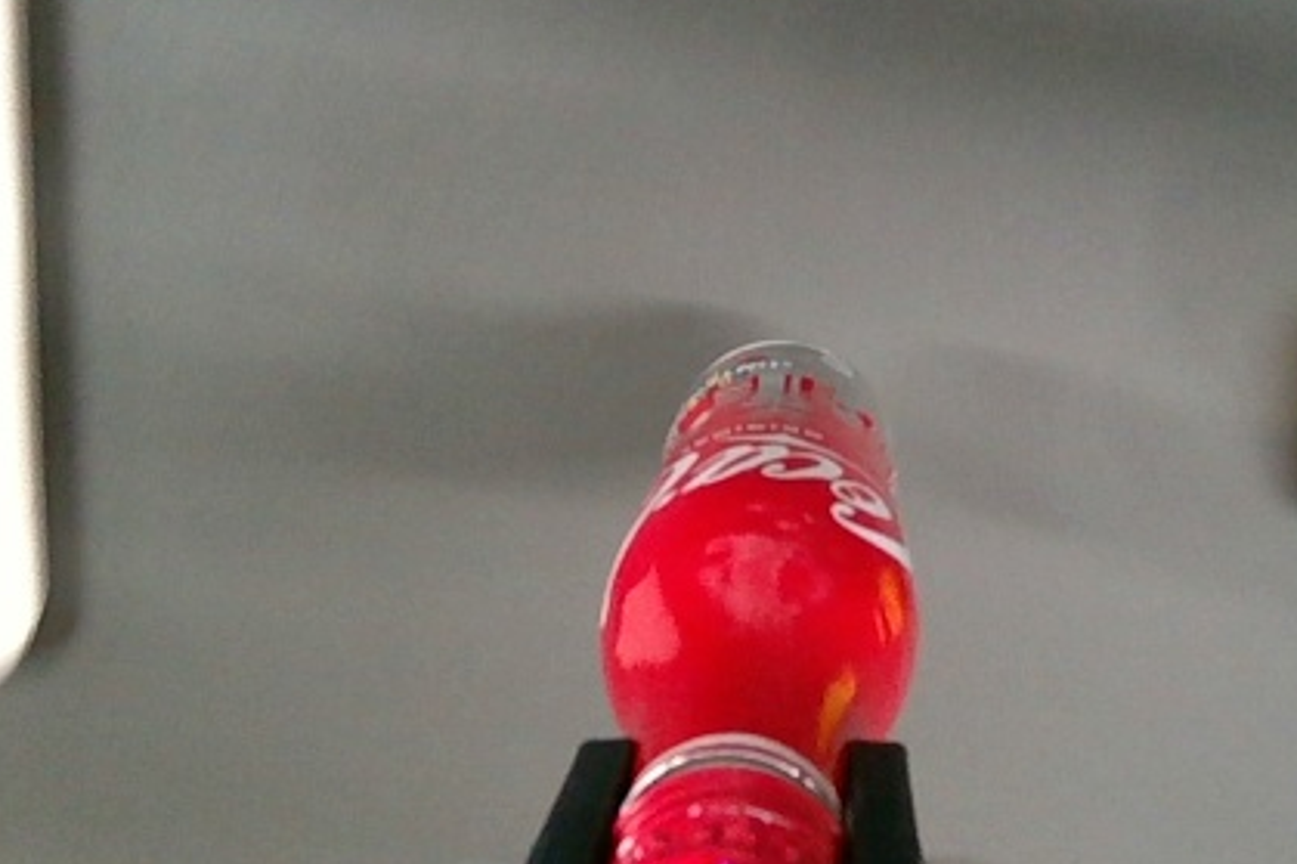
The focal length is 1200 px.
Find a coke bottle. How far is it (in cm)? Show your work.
Pixel: (753, 602)
Edge pixels: (611, 706), (902, 706)
Apparent size = 902 - 611 = 291 px
Real size: about 4.1 cm
Distance from the camera = focal length * real size / apparent size = 1200 * 4.1 / 291 = 16.9 cm
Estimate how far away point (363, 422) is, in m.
0.386
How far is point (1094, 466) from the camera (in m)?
0.383
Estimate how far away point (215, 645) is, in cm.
41.1
